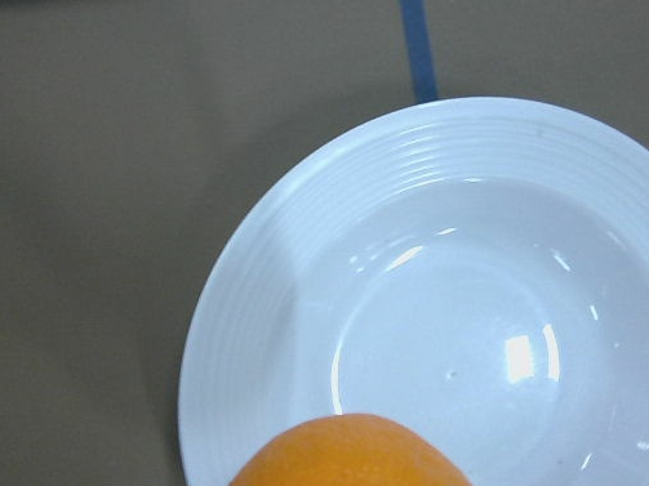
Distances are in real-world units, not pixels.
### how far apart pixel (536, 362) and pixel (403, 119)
11.9 centimeters

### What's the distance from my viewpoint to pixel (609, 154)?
22.8 centimeters

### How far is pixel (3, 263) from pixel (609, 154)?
24.3 centimeters

